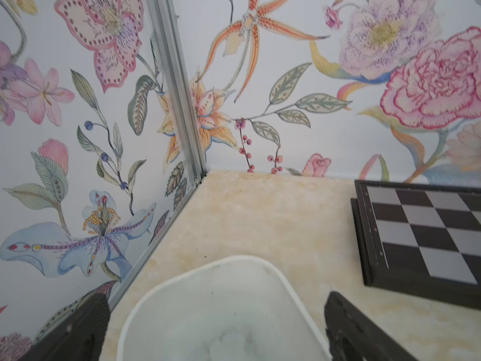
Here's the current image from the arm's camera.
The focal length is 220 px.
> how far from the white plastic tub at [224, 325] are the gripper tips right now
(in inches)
Approximately 7.4 inches.
